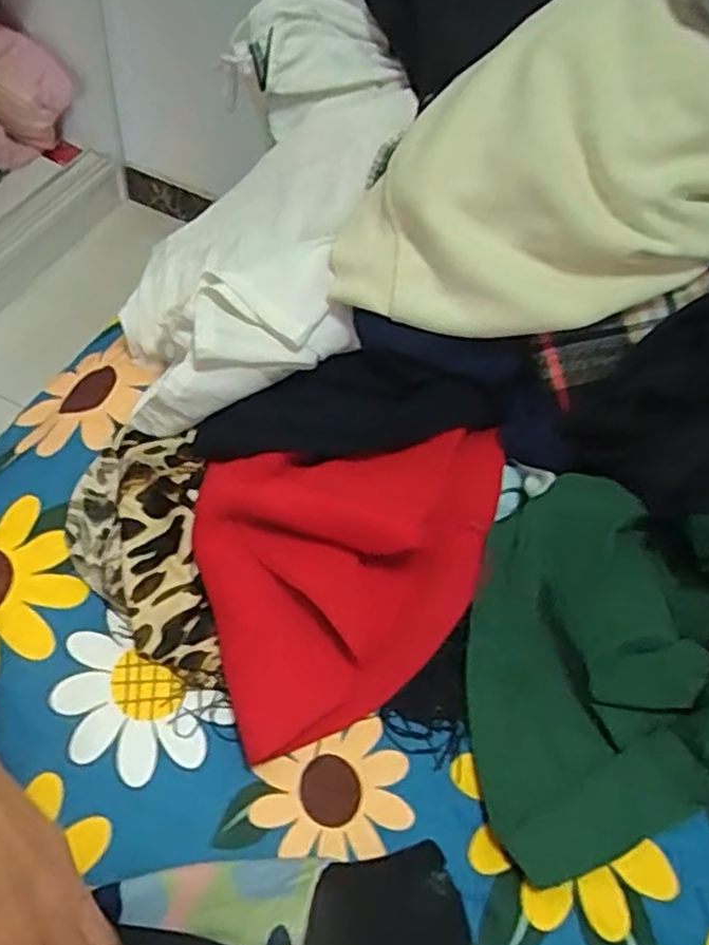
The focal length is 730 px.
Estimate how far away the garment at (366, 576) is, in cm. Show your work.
Opposite edges: (271, 452), (271, 760)
Physical span ≈ 21.2 cm
Span in pixels = 760 - 452 = 308 px
Distance from the camera = focal length · physical span / span in pixels = 730 · 21.2 / 308 = 50.2 cm
